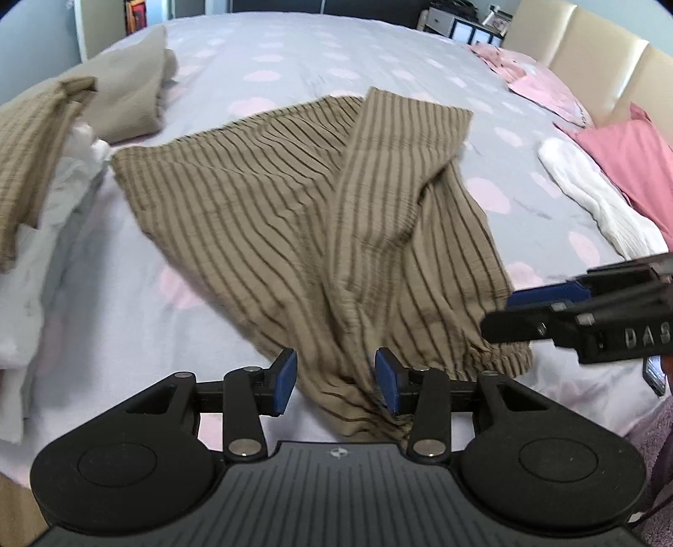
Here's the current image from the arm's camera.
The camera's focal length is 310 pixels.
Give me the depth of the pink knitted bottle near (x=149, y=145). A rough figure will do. Pink knitted bottle not visible.
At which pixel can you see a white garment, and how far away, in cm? (x=597, y=202), 40 centimeters
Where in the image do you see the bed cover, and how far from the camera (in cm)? (x=295, y=55), 60 centimeters
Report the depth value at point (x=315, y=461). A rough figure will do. 5 centimeters.
